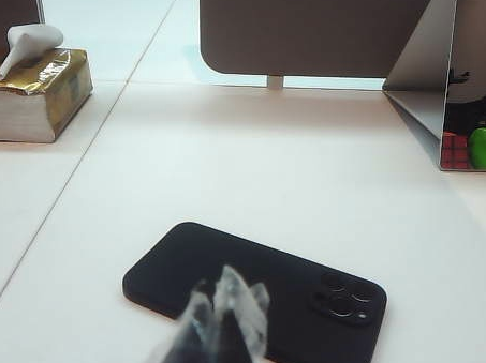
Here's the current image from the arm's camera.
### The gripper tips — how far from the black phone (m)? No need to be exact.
0.22 m.

